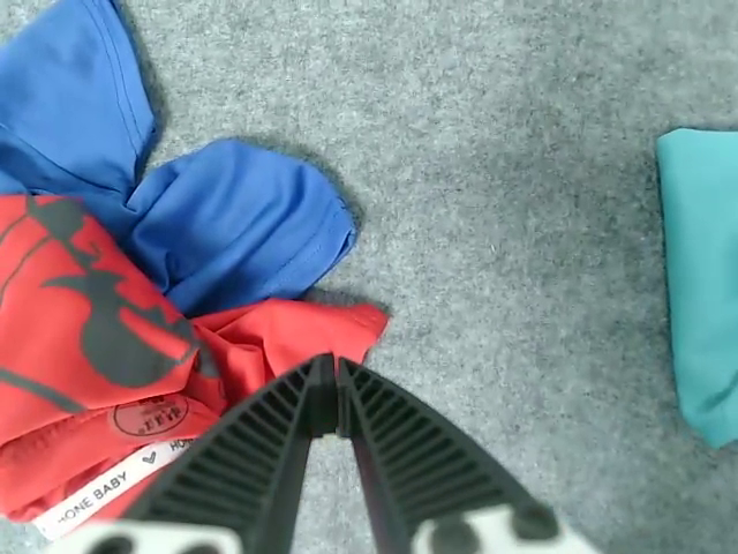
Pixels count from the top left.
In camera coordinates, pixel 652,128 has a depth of 25.3 centimeters.
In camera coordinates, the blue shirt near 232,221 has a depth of 26.7 centimeters.
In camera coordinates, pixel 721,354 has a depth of 24.8 centimeters.
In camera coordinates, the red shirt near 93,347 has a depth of 19.6 centimeters.
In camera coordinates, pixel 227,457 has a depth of 9.2 centimeters.
